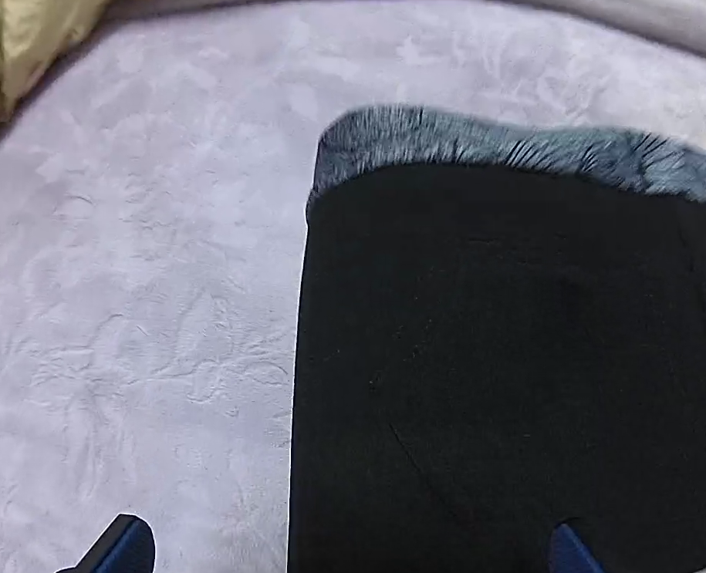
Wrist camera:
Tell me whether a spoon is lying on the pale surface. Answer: No, there is no spoon on the pale surface.
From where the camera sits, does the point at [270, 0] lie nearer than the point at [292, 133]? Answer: no
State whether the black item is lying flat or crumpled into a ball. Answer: Lying flat
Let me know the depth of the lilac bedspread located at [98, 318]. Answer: about 9.2 in
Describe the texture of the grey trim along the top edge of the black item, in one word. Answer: Furry
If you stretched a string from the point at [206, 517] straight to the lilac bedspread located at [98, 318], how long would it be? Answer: about 4.8 in
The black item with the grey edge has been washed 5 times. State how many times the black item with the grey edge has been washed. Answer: 5 times
